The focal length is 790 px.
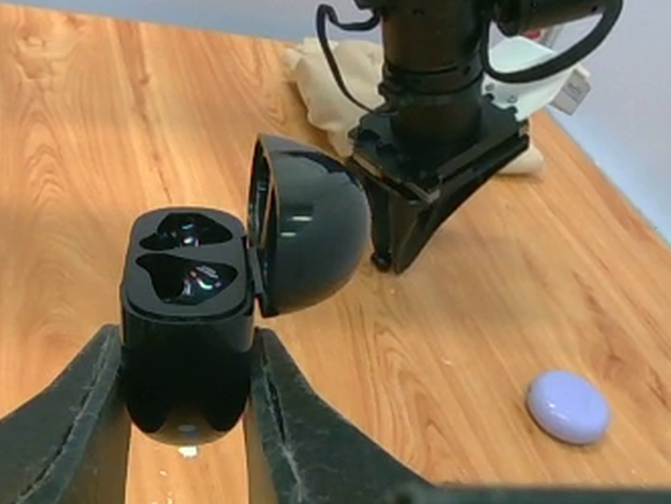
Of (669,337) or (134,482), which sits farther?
(669,337)

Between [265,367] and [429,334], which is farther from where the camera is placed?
[429,334]

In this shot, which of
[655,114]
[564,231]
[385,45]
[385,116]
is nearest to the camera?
[385,45]

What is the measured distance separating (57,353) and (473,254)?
338mm

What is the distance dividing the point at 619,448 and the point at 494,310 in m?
0.120

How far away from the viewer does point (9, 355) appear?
1.305 feet

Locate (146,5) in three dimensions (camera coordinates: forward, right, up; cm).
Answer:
(75.5, -18.6, 24.3)

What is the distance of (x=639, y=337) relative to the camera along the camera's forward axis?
0.619 metres

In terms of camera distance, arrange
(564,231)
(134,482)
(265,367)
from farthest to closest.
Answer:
(564,231) → (134,482) → (265,367)

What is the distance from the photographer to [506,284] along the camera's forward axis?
609 mm

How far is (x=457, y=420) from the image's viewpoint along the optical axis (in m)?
0.484

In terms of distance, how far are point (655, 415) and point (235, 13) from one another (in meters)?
0.529

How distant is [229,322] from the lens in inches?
4.42

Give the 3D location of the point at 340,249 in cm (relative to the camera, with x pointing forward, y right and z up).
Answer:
(11.9, 0.0, 0.0)

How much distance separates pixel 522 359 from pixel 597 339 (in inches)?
3.19

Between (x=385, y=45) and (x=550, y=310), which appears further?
(x=550, y=310)

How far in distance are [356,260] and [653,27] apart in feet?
2.560

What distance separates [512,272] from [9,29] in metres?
0.465

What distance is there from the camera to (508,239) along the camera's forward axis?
659 mm

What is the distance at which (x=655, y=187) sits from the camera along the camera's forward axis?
2.619ft

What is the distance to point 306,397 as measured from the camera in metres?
0.107

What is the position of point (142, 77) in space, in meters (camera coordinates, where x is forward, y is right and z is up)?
(0.660, -0.166, 0.150)

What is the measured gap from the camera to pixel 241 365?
4.68 inches
